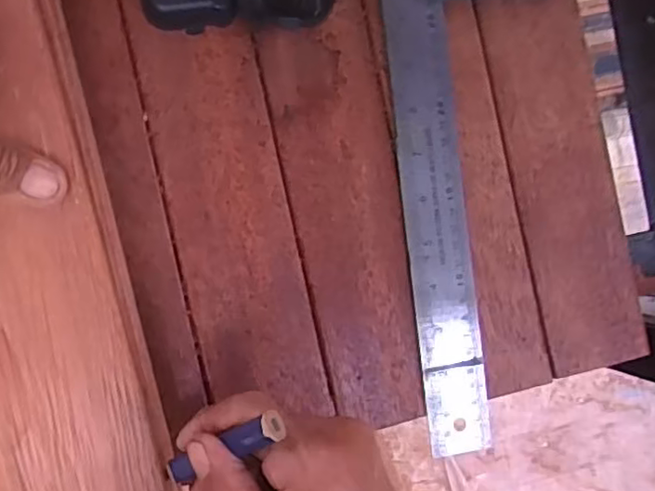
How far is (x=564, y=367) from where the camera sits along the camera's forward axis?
385 millimetres

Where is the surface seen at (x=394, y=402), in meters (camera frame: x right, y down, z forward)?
(0.038, 0.090, 0.365)

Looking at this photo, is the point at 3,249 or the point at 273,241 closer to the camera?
the point at 3,249

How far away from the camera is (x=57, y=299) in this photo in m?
0.272

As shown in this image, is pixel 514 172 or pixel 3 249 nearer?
pixel 3 249

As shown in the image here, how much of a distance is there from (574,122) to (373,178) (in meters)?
0.129

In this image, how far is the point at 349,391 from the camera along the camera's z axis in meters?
0.359

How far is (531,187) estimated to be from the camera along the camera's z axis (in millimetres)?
379

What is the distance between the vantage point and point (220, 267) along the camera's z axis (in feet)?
1.132

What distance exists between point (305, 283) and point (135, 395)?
11.4cm

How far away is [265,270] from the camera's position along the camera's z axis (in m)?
0.349

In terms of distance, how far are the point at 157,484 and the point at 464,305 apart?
192mm

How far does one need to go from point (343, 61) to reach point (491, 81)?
89 millimetres

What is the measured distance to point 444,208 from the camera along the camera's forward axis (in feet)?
1.203

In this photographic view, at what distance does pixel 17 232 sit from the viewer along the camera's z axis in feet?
0.880

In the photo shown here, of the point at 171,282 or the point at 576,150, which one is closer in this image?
the point at 171,282

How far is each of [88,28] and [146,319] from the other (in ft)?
0.520

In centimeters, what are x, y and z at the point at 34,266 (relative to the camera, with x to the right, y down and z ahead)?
(-12.8, 0.9, 27.0)

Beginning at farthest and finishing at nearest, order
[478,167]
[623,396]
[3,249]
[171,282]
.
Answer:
[623,396], [478,167], [171,282], [3,249]

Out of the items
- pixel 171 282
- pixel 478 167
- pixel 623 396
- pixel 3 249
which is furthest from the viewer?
pixel 623 396

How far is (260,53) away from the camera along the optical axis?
349mm

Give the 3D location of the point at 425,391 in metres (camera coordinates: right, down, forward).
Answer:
(0.056, 0.084, 0.367)

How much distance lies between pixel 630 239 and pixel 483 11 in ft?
0.558
